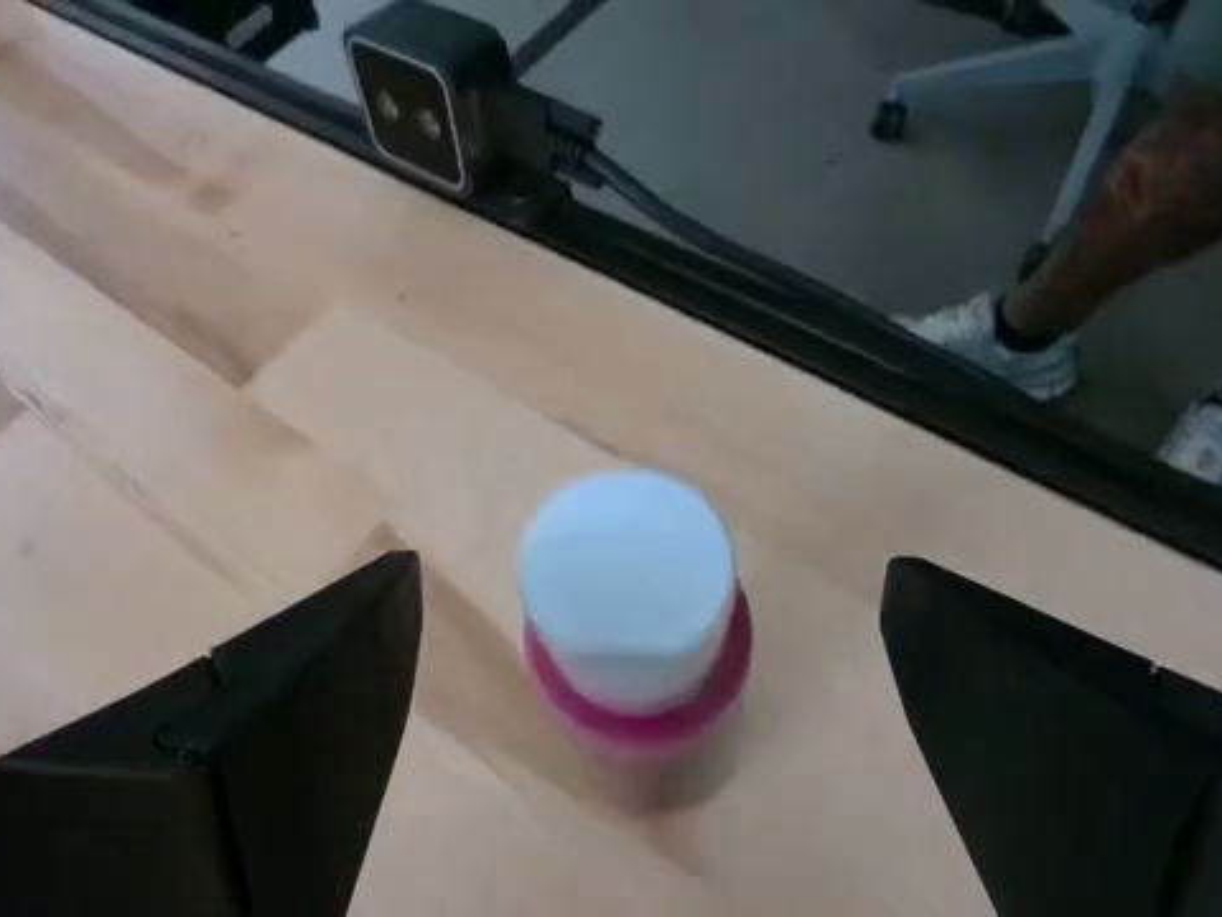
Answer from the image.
the white cap near (625, 538) width, estimated	2.7 cm
the pink paint bottle near (637, 638) camera distance	10.0 cm
Distance (the pink paint bottle near (637, 638), the white cap near (625, 538))	1.3 cm
depth to the white cap near (625, 538)	10.5 cm
